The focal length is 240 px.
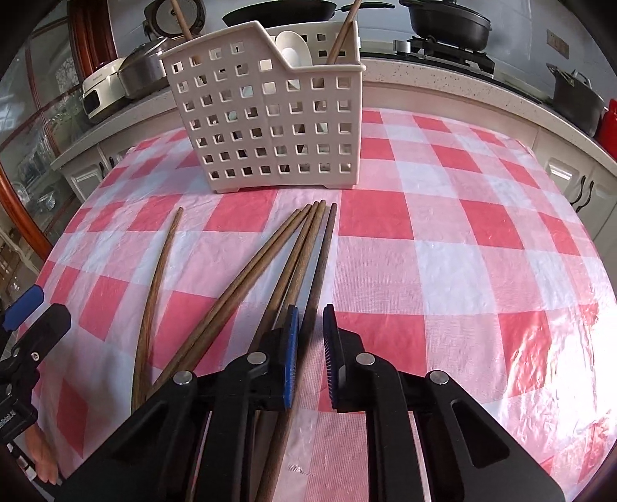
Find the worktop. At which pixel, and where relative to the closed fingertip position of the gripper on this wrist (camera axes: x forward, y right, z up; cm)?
(462, 270), offset (1.1, 10.5, 2.6)

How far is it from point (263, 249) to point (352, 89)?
0.127m

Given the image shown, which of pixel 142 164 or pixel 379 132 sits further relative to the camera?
pixel 142 164

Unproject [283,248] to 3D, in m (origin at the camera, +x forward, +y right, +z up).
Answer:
(0.164, -0.018, 0.005)

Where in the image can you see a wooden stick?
(343, 30)

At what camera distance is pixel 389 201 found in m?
0.187

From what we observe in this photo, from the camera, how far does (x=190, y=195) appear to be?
0.223 meters

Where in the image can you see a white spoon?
(292,48)

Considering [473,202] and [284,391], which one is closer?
[284,391]

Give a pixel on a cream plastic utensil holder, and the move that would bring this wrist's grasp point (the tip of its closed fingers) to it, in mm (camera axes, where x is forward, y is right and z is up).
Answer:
(269, 128), offset (29, -31, 132)

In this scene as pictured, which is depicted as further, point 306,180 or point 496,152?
point 496,152

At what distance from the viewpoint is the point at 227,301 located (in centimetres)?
13.9

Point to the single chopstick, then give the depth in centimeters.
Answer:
(158, 278), 15.6 centimeters

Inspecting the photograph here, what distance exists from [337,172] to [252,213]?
0.254 feet

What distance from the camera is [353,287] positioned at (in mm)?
142

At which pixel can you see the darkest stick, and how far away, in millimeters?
(324, 254), 157 millimeters

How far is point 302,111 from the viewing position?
0.146m

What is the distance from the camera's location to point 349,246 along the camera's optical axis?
16.1 centimetres

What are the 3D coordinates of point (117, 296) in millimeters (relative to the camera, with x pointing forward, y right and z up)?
(152, -164, -35)

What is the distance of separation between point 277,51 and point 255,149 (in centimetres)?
8.3

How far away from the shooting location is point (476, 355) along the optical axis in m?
0.104

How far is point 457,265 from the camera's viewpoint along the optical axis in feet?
0.471

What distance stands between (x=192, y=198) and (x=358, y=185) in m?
0.165
